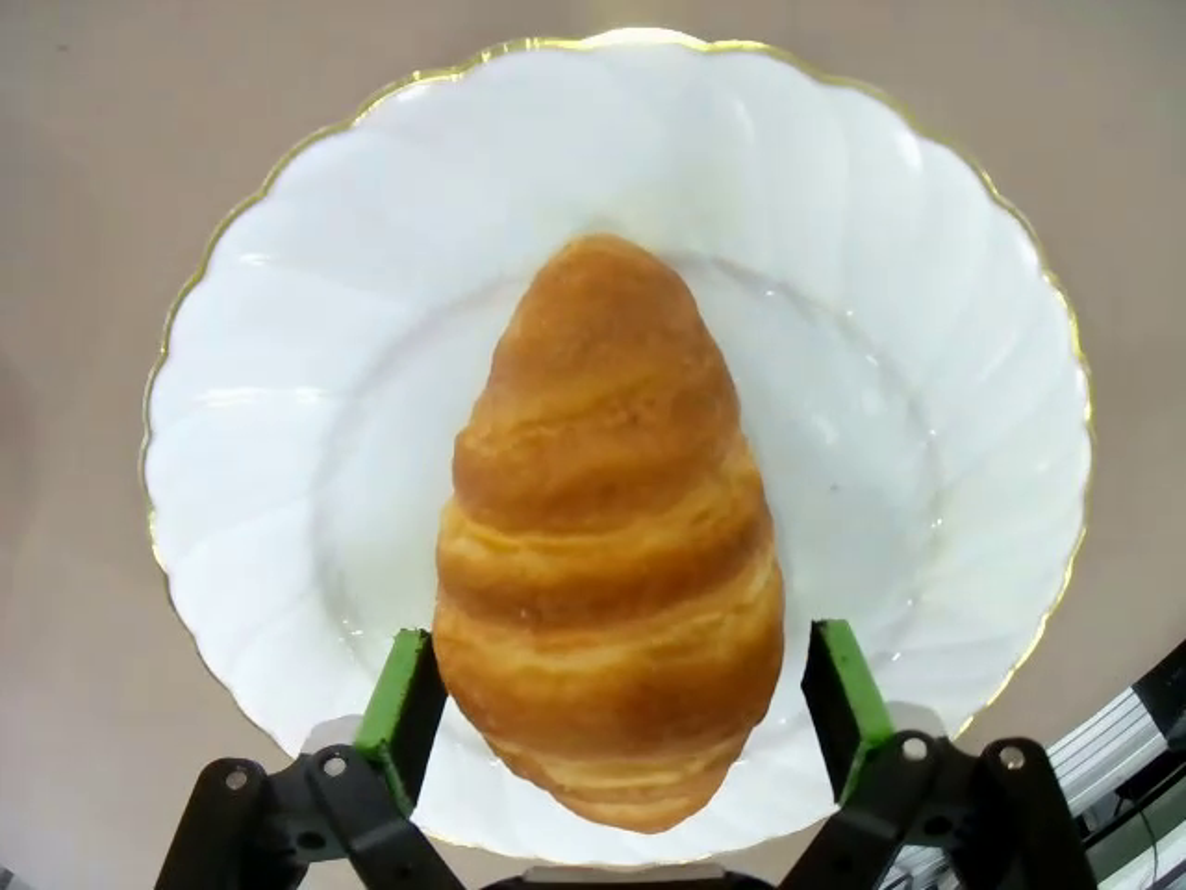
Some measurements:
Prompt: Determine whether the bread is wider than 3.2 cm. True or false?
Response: True.

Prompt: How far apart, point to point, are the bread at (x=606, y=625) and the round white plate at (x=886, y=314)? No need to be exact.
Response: Approx. 7 cm.

